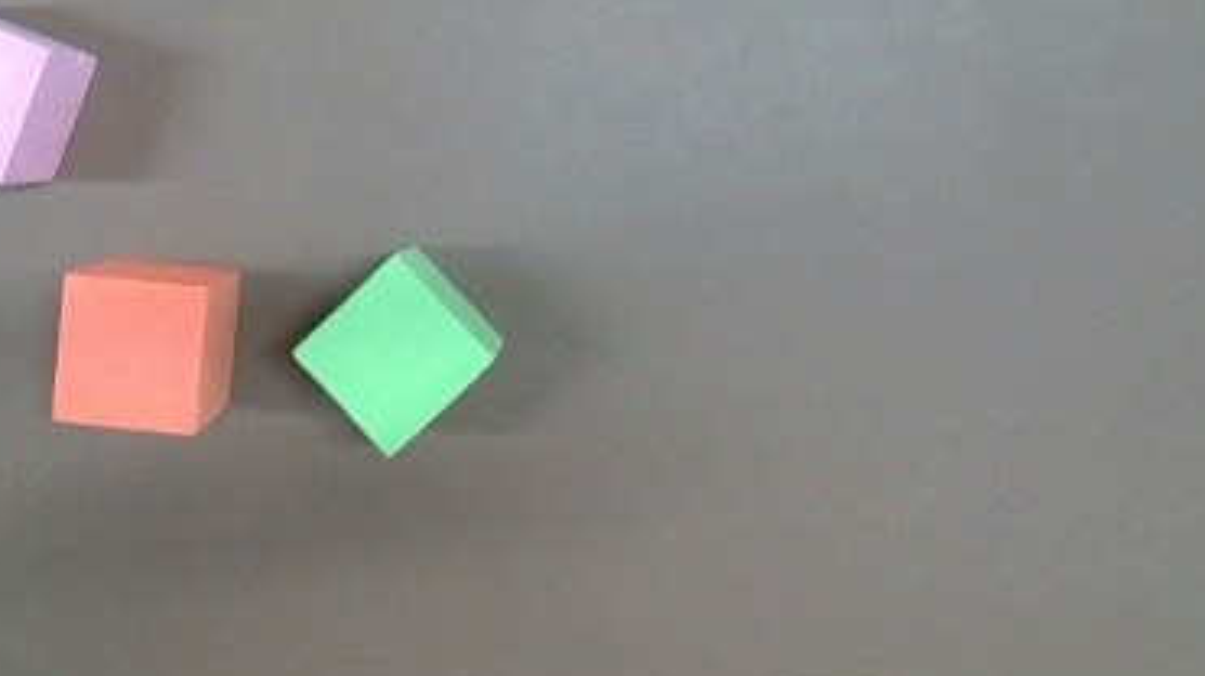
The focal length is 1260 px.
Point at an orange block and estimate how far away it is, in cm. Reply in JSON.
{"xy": [151, 349], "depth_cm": 51.1}
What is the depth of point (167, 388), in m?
0.513
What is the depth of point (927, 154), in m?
0.560
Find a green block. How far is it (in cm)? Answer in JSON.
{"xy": [397, 355], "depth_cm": 51.1}
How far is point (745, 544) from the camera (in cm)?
57.7
